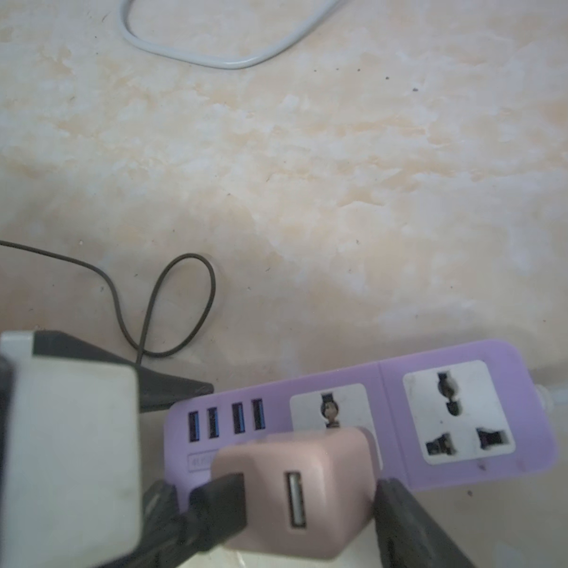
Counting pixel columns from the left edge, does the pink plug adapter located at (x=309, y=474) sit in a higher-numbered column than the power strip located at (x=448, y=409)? No.
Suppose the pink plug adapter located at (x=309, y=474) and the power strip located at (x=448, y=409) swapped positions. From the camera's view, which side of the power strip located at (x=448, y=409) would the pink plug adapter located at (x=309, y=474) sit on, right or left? Right.
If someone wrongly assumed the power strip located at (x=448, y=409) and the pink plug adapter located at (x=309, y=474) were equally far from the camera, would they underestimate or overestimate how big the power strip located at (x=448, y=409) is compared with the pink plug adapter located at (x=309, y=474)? Underestimate.
